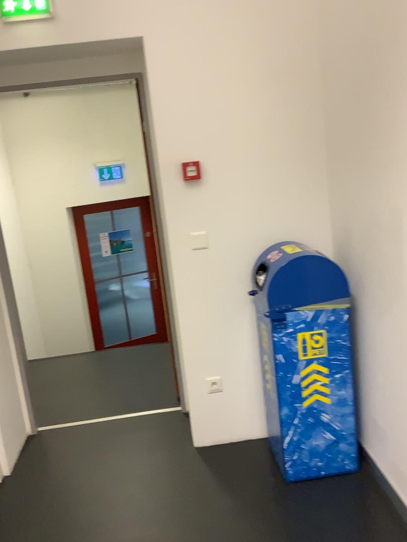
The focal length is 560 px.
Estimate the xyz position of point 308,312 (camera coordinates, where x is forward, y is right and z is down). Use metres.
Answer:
(2.47, 0.46, 0.18)

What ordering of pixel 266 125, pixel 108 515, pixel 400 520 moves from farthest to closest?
pixel 266 125 > pixel 108 515 > pixel 400 520

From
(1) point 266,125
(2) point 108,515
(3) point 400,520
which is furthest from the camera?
(1) point 266,125

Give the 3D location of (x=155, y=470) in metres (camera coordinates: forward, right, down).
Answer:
(2.87, -0.25, 1.02)

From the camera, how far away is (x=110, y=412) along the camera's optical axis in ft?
11.7

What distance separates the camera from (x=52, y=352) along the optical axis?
15.9 feet

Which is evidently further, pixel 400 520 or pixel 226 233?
pixel 226 233

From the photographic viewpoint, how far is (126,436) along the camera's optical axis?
10.6 ft

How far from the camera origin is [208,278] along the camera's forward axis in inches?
113

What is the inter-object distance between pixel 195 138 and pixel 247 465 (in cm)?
165

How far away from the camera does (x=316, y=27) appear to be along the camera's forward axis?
2627 millimetres

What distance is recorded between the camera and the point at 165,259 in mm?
2853

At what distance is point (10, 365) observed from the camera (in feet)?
10.4

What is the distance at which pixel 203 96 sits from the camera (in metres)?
2.68

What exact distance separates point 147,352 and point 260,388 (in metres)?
1.80

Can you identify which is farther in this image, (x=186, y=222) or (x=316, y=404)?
(x=186, y=222)

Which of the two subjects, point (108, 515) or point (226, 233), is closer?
point (108, 515)

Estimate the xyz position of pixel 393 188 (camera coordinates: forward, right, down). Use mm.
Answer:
(2085, 702, -306)

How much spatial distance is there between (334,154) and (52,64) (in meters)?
1.50

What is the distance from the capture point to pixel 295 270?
8.01 feet

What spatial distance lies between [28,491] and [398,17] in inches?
103

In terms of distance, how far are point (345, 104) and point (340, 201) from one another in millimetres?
473

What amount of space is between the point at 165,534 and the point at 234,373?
34.9 inches
